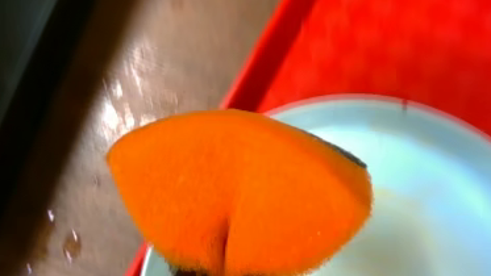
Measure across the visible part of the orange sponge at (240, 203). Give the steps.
Real size ≈ 4.3 cm
Edge pixels: (158, 252), (335, 149)
Apparent size = √((335 - 158)² + (252 - 149)²) = 205 px
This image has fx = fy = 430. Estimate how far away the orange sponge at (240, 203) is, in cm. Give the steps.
Distance = focal length · real size / apparent size = 430 · 4.3 / 205 = 9.0 cm
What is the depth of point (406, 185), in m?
0.198
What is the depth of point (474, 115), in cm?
20.5
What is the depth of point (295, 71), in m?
0.218
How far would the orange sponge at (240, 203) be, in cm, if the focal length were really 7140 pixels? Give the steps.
Distance = focal length · real size / apparent size = 7140 · 4.3 / 205 = 149.8 cm
